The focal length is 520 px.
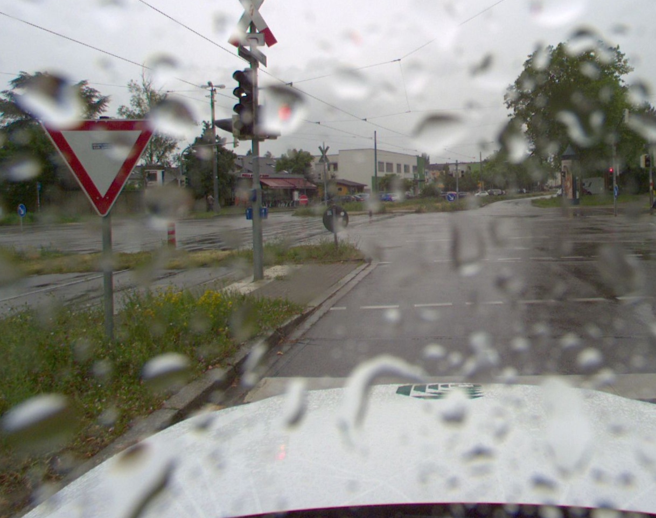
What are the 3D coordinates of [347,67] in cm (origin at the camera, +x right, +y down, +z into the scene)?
(35, -335, 905)

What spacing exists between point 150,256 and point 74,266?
1878mm

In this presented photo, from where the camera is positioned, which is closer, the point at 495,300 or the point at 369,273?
the point at 495,300

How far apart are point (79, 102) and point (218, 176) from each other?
31.2 metres

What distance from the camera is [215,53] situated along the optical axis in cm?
422

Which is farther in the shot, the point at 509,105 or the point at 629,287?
the point at 509,105

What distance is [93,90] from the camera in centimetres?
7381

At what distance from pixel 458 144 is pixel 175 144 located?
28507 mm

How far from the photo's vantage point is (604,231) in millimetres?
15633

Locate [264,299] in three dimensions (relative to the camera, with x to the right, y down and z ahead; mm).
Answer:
(-698, 453, 6703)

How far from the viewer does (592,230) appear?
1615 centimetres

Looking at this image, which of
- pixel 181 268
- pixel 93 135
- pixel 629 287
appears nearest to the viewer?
pixel 93 135

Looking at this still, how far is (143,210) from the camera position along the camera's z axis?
55614 mm

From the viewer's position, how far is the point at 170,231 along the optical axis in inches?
590

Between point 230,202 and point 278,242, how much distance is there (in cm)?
5441

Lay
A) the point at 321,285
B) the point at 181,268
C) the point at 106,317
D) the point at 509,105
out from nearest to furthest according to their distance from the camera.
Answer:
the point at 106,317, the point at 321,285, the point at 181,268, the point at 509,105

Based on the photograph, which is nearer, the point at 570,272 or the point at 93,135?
the point at 93,135

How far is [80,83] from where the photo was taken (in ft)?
249

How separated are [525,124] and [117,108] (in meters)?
38.1

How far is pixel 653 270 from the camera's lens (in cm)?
845

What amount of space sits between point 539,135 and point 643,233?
122 ft

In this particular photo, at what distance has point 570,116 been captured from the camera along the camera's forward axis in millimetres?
44352

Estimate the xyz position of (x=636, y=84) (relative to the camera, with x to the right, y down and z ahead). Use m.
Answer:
(41.45, -22.80, 61.79)
